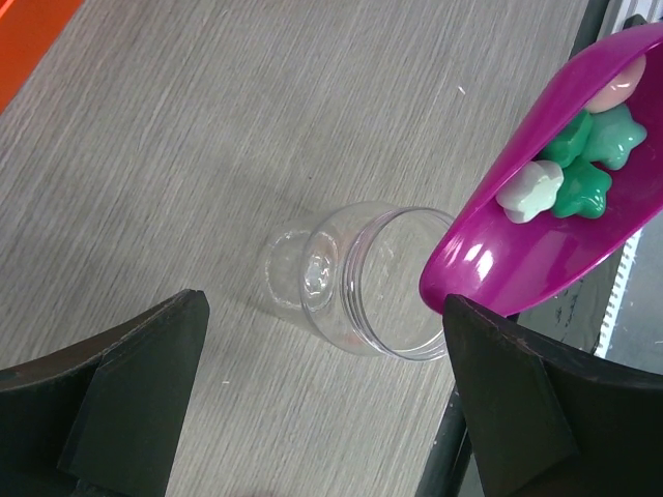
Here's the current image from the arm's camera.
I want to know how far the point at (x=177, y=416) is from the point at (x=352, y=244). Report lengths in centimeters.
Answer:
8.7 cm.
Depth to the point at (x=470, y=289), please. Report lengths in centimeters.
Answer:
14.7 cm.
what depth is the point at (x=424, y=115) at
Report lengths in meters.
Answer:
0.315 m.
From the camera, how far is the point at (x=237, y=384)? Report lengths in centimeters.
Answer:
25.6 cm.
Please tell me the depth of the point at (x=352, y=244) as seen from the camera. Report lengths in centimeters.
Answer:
16.4 cm.
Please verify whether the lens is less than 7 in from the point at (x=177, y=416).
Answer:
Yes.
